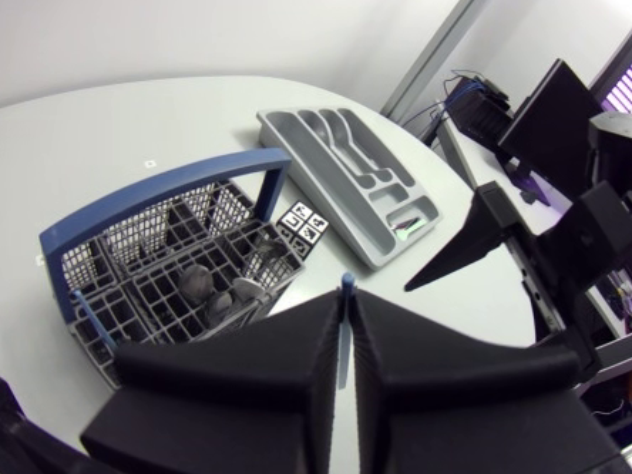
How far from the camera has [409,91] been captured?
90.9 centimetres

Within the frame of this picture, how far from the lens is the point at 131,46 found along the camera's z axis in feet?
1.637

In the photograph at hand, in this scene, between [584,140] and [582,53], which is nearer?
[584,140]

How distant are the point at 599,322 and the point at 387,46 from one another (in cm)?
211.4

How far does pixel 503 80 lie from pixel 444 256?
7.135 feet

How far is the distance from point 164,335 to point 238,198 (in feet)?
0.557

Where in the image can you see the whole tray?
[282,125]

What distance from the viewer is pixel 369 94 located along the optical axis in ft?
3.984

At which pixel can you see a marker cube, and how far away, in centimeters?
[302,227], 43.6 centimeters

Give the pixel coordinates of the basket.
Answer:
(117,227)

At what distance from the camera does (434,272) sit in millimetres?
205

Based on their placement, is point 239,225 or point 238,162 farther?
point 239,225

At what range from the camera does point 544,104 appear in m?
0.916

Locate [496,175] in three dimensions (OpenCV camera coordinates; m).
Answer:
(0.725, -0.241, 1.142)

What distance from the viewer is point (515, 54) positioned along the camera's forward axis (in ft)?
5.150

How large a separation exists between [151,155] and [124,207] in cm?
36.5

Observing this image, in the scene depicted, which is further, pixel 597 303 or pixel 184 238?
pixel 597 303

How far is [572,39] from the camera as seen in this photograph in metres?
1.255

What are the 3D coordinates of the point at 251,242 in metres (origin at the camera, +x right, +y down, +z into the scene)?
(-0.065, 0.006, 0.320)

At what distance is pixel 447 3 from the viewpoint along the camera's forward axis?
950 mm
